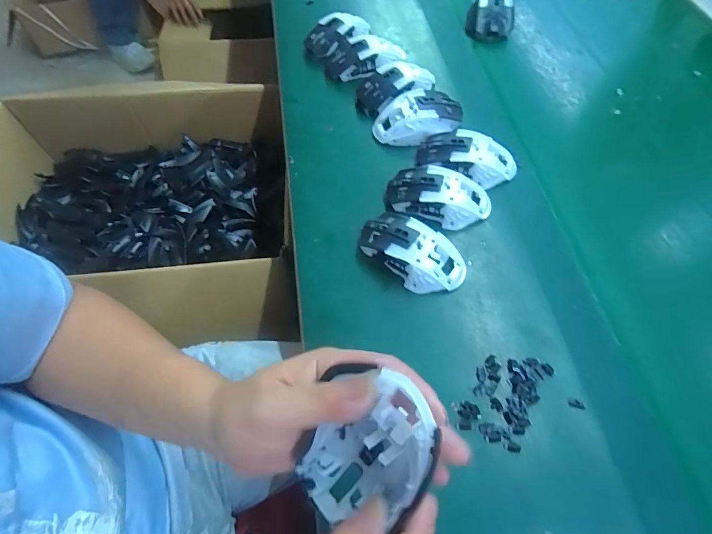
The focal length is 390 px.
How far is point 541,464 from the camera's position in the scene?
0.327 meters

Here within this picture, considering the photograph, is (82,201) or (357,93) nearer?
(357,93)

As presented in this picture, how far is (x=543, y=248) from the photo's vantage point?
1.383 ft

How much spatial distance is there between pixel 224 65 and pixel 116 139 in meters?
0.965

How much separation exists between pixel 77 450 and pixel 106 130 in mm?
653

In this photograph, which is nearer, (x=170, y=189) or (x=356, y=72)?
(x=356, y=72)

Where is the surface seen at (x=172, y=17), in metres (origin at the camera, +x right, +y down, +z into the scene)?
(-0.747, -1.017, 1.583)

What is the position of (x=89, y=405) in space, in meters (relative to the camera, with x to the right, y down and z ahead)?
(-0.209, 0.109, 0.305)

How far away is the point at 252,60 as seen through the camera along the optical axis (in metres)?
1.490

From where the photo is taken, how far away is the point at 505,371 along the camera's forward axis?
361 millimetres

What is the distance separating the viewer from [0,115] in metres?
0.696

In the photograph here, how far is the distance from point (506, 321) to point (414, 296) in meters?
0.094

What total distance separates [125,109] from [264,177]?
0.993 ft

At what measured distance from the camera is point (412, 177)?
444 mm

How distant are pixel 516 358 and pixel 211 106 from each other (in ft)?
2.267

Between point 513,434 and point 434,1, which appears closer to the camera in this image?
point 513,434

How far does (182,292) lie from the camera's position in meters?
0.561

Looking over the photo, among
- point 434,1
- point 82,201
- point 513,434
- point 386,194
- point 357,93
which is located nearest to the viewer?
point 513,434

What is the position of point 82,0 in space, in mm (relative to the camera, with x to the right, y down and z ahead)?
(-1136, -1107, 1614)

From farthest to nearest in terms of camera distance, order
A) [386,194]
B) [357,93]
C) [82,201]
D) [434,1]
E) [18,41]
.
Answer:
[18,41] → [82,201] → [434,1] → [357,93] → [386,194]

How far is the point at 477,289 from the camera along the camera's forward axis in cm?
40.2

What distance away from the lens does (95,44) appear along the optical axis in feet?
5.545

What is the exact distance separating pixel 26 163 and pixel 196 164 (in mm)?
318
